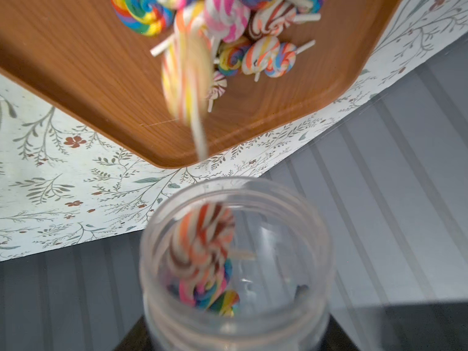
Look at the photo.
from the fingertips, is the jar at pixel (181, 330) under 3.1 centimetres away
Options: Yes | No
No
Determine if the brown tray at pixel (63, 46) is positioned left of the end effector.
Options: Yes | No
Yes
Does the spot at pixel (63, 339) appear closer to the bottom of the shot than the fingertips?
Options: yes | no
yes
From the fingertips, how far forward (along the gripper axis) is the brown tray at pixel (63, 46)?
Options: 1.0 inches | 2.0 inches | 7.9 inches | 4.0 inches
2.0 inches
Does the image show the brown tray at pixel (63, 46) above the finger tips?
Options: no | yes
yes
